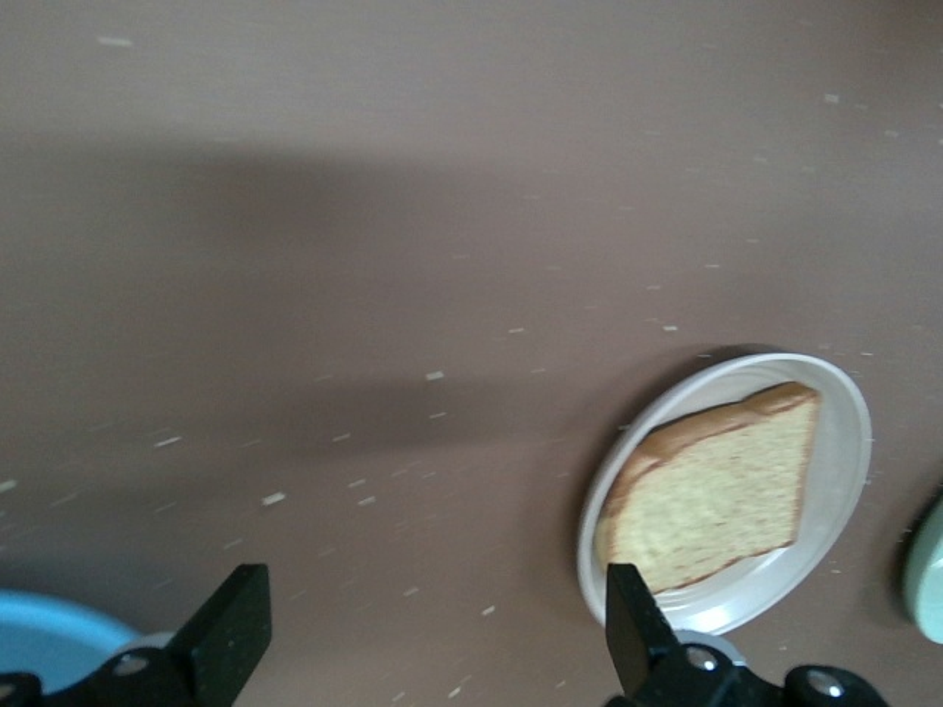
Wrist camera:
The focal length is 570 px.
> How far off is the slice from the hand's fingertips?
24.1cm
